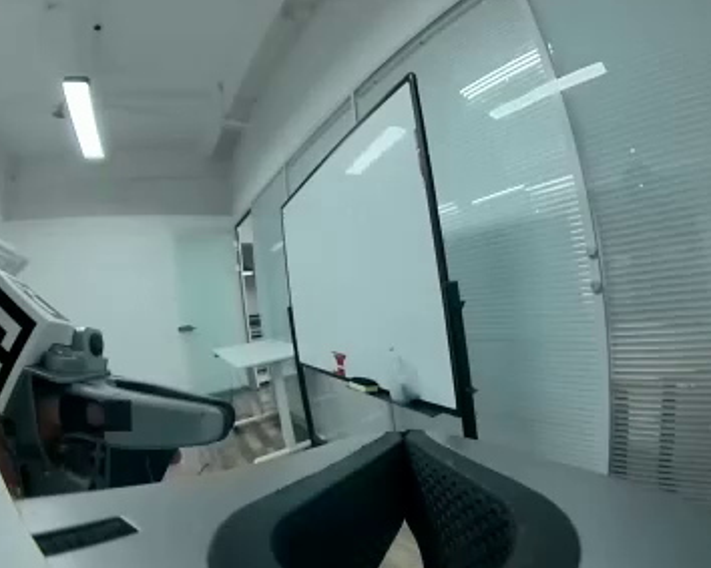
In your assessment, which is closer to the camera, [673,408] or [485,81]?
[673,408]

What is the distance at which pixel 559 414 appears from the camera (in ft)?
2.77

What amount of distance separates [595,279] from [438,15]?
1.34m

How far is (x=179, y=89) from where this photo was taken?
105.13 inches

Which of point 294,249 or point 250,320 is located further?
point 250,320

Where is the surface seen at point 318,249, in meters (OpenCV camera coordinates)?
(-0.159, -0.144, 1.301)

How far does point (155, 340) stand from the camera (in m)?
3.52

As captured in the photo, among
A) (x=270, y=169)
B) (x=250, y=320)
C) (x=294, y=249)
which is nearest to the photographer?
(x=294, y=249)

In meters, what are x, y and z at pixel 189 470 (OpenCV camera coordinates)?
(-1.316, 1.407, 2.060)

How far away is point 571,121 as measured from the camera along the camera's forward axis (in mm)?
737

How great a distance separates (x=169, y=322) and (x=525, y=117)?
4145mm

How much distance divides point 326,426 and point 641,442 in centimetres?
209.5

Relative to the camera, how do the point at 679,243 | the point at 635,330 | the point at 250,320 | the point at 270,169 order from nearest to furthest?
the point at 679,243, the point at 635,330, the point at 270,169, the point at 250,320

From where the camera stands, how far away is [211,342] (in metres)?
3.89

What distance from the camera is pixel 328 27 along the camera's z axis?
6.304ft

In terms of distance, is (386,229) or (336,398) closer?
(386,229)

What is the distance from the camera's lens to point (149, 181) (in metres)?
3.58

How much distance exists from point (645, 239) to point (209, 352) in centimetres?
435.1

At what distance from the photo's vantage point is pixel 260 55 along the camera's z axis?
254.2cm

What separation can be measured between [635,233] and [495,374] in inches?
28.16

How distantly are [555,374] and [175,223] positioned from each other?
4318 mm

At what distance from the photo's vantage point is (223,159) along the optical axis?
4.17 meters

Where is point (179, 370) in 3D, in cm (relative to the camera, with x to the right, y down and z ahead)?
(-223.5, 107.0, 363.5)
